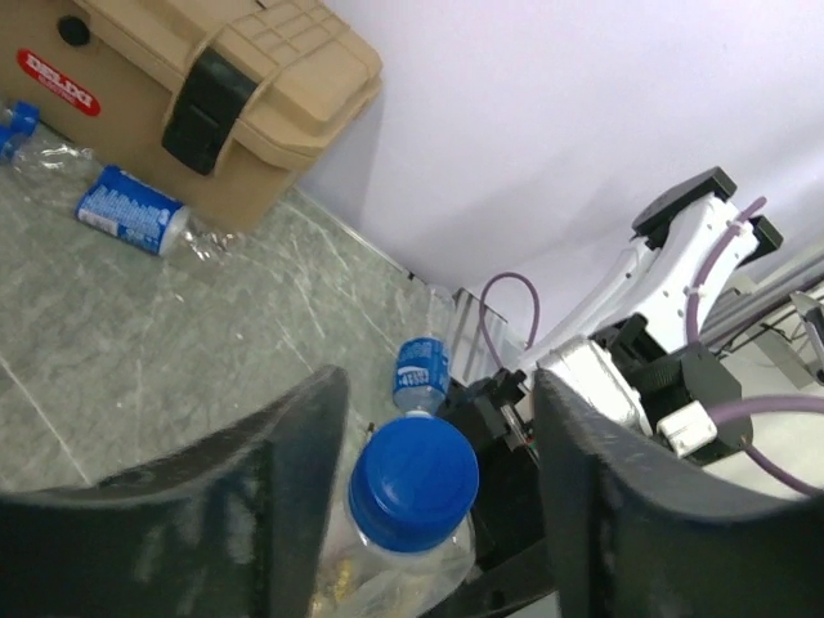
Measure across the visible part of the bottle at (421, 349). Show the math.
True size ≈ 5.5 cm
Edge pixels: (401, 348), (449, 352)
Size in pixels = √((449 − 401)² + (352 − 348)²) = 48 px
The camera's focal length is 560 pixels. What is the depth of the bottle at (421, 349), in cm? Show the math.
Distance from the camera = focal length × true size / size in pixels = 560 × 5.5 / 48 = 64.2 cm
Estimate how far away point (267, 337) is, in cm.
58.1
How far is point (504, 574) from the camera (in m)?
0.244
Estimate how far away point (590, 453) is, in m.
0.087
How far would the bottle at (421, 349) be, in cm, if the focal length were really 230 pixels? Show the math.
Distance from the camera = focal length × true size / size in pixels = 230 × 5.5 / 48 = 26.4 cm
